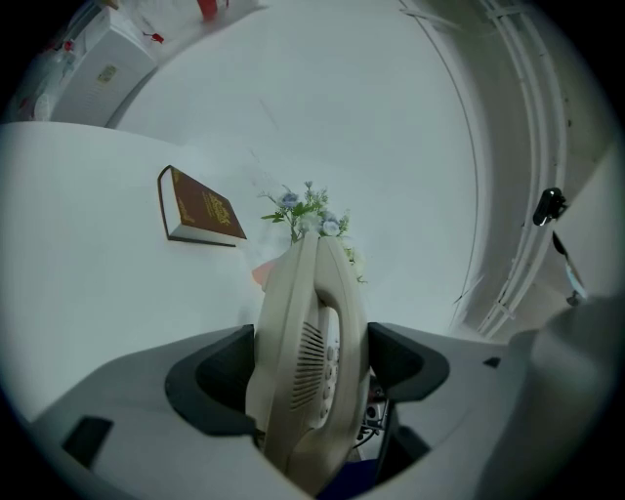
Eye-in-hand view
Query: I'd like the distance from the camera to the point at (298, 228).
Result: The depth of the point at (298, 228) is 364 mm.
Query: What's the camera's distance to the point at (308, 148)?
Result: The z-distance from the camera to the point at (308, 148) is 442 mm.
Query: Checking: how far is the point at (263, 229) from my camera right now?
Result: Along the camera's viewing axis, the point at (263, 229) is 530 mm out.
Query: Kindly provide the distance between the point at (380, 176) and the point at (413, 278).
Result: In the real scene, the point at (380, 176) and the point at (413, 278) are separated by 665 mm, point to point.
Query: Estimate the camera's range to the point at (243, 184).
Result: The distance from the camera to the point at (243, 184) is 451 mm.
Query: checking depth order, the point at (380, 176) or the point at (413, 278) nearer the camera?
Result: From the camera's viewpoint, the closer of the point at (380, 176) and the point at (413, 278) is the point at (380, 176).
